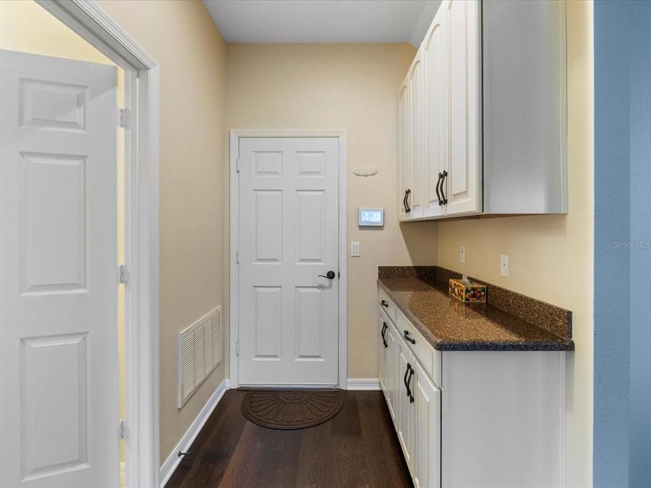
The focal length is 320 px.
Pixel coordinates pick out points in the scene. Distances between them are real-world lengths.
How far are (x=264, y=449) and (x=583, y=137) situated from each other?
7.40ft

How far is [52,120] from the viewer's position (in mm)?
1407

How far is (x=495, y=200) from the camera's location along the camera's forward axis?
4.20ft

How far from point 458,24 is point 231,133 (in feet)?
6.39

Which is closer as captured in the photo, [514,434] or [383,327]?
[514,434]

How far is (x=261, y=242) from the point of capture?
2.79 metres

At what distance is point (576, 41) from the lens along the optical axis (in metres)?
1.19

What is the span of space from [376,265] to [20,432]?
2.31m

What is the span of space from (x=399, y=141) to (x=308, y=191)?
88cm

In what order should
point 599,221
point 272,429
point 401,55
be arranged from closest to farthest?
point 599,221 → point 272,429 → point 401,55

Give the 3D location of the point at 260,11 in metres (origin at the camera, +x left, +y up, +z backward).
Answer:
(0.48, 1.70, -2.36)

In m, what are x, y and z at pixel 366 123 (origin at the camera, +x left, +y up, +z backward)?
(-0.35, 1.04, -2.77)

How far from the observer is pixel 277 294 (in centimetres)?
280

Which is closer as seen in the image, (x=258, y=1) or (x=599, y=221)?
(x=599, y=221)

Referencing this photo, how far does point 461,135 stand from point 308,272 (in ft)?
5.61

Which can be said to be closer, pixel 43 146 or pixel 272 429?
pixel 43 146

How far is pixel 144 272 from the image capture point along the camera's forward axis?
1597 mm

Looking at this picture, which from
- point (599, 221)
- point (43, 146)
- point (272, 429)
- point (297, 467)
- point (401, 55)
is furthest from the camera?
point (401, 55)

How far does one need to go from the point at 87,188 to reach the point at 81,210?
11 centimetres

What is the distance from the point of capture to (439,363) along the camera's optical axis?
123 centimetres

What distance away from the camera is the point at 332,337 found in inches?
110

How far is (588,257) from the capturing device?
1.13 m

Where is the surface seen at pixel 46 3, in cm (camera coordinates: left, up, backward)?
(96, 83, -110)
